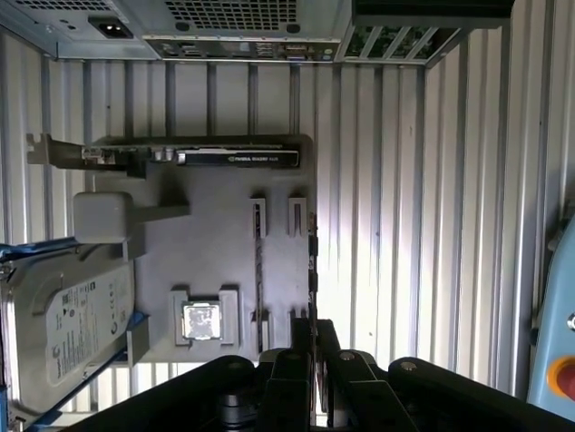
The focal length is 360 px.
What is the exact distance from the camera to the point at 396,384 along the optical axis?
10.3 centimetres

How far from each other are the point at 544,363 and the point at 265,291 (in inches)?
10.28

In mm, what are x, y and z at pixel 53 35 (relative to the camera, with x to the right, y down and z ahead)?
(-204, -156, 309)

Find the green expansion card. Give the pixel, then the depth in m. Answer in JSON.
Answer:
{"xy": [191, 156], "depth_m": 0.260}

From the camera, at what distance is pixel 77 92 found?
334mm

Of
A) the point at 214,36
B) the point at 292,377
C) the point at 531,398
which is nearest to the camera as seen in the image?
the point at 292,377

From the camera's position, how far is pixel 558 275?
314 millimetres

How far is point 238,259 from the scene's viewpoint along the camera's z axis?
1.111 feet

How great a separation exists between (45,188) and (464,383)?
0.38 metres

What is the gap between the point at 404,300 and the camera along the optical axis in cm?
34.8

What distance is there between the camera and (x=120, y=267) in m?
0.31

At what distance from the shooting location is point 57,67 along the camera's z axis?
0.33m

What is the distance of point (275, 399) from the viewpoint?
87 mm

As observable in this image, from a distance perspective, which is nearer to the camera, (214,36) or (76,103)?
(214,36)

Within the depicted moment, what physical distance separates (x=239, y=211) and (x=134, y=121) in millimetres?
130

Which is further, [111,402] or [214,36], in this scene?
[111,402]

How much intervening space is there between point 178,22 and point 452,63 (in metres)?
0.24

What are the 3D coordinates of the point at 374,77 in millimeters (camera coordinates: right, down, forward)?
(81, -129, 334)
